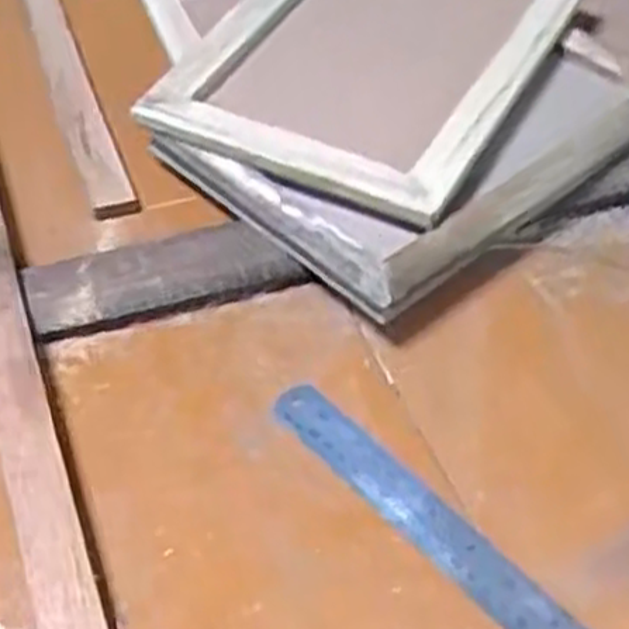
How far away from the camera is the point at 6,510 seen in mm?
501

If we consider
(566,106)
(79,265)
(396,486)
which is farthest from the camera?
(566,106)

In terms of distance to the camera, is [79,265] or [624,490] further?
[79,265]

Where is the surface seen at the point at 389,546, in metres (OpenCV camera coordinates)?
(0.036, 0.112, 0.507)

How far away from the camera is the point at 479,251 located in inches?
24.26

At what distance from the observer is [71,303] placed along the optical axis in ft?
1.89

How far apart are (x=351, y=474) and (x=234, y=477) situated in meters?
0.06

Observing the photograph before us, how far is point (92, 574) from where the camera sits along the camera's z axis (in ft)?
1.51

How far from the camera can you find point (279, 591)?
1.604 feet

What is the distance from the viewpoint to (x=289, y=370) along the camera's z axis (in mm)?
573

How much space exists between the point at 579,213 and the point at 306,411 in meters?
0.23

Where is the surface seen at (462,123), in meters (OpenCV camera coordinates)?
(0.092, -0.119, 0.661)

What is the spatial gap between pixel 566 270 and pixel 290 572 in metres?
0.26

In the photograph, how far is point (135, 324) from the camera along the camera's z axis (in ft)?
1.93

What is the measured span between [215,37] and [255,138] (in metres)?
0.10

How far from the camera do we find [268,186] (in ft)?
2.09

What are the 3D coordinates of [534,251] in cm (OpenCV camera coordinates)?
(13.1, -3.8, 63.5)

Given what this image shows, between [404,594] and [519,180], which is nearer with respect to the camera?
[404,594]

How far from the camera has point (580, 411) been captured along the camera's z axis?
0.56 metres

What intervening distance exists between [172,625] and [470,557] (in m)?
0.15

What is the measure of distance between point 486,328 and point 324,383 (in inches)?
3.94

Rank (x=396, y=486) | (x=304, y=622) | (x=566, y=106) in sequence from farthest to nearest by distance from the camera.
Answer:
1. (x=566, y=106)
2. (x=396, y=486)
3. (x=304, y=622)
